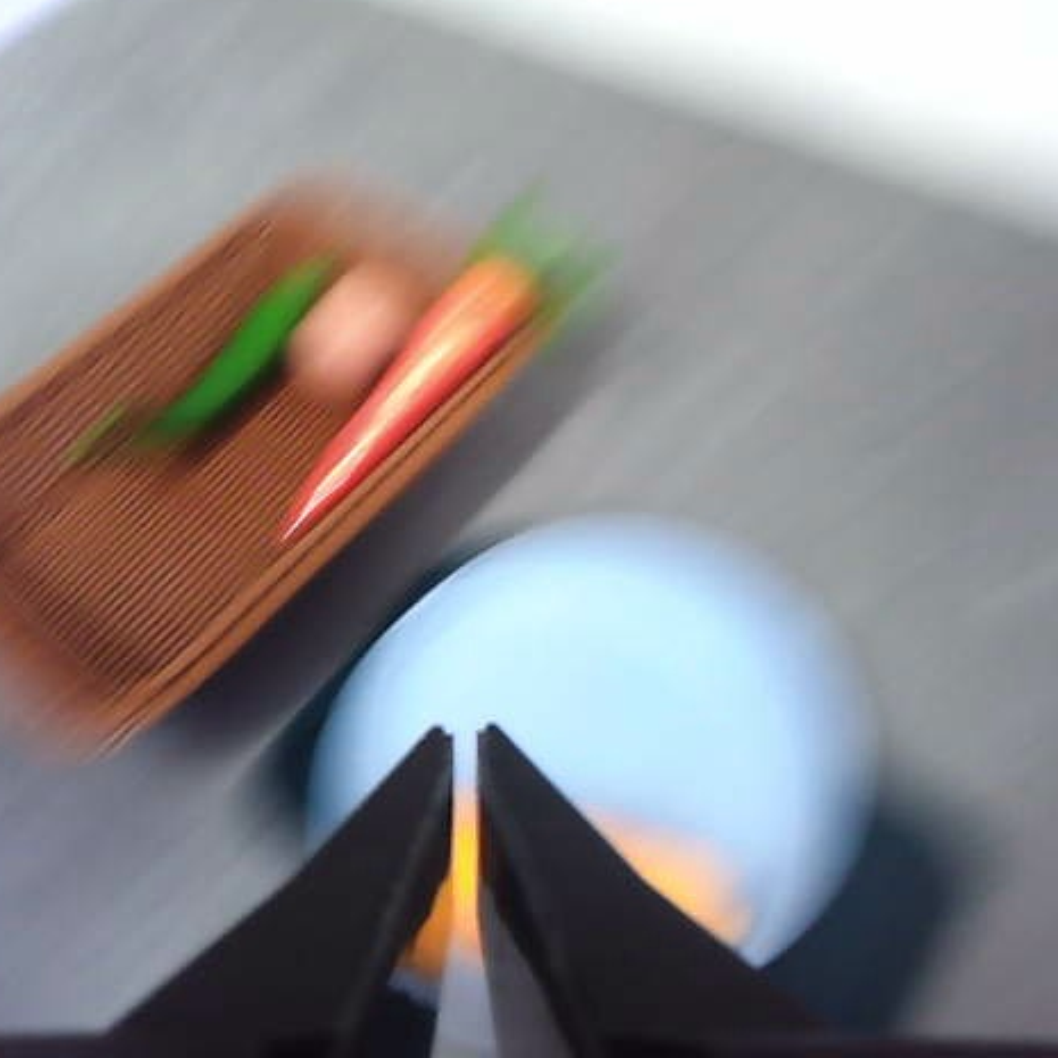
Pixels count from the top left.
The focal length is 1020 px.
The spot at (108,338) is 5.8 cm above the table.
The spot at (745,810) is 0.0 cm above the table.
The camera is 41.9 cm above the table.
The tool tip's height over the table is 30.2 cm.
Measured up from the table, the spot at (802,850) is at 1.8 cm.
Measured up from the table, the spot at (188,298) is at 5.0 cm.
